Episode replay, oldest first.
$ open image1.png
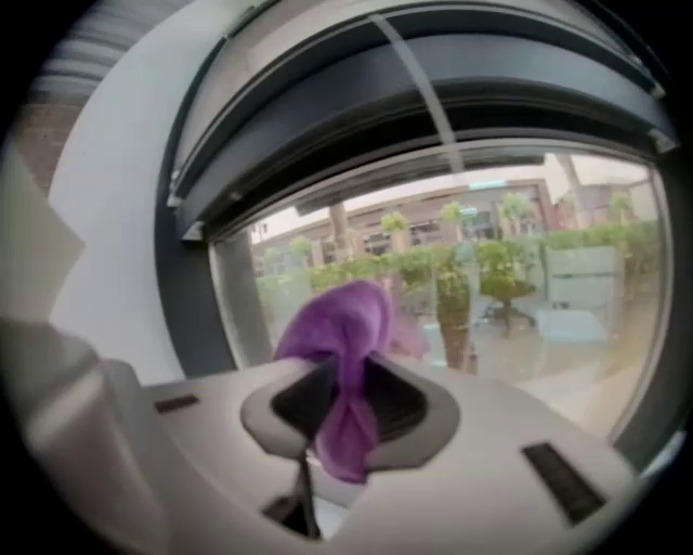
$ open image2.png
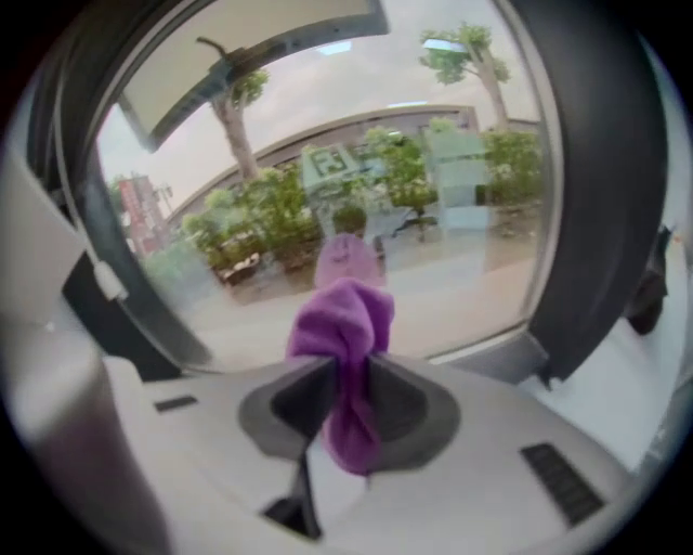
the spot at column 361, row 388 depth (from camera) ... 9.6 cm
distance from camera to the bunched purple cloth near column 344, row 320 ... 10.2 cm
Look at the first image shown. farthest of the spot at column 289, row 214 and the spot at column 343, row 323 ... The spot at column 289, row 214
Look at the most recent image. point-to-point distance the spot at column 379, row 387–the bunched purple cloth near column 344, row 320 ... 4.6 cm
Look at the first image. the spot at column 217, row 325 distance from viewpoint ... 29.2 cm
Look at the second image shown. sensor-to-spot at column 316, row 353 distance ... 9.7 cm
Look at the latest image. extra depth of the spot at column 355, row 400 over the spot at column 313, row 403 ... 2.1 cm
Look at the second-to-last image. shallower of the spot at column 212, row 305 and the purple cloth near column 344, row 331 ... The purple cloth near column 344, row 331
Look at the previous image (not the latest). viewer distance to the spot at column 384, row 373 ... 8.3 cm
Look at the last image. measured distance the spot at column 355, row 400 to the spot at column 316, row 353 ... 4.3 cm
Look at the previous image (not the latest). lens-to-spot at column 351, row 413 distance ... 9.5 cm
